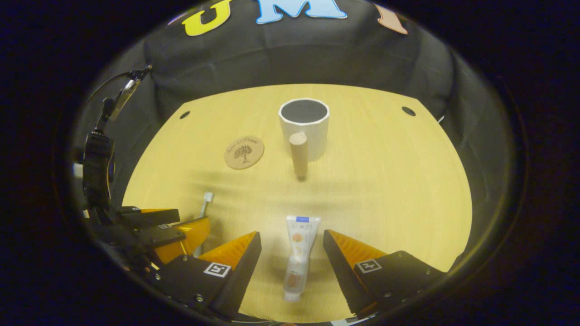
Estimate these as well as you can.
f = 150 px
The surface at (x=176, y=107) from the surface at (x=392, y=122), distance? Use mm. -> It's about 1019 mm.
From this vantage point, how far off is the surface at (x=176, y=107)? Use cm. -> 58 cm from the camera.
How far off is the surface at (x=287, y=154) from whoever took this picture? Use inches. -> Approximately 11 in.
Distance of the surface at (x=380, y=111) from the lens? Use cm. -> It's about 34 cm away.
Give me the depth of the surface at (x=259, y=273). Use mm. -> It's about 165 mm away.
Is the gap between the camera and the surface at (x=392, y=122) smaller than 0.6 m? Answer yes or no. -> Yes
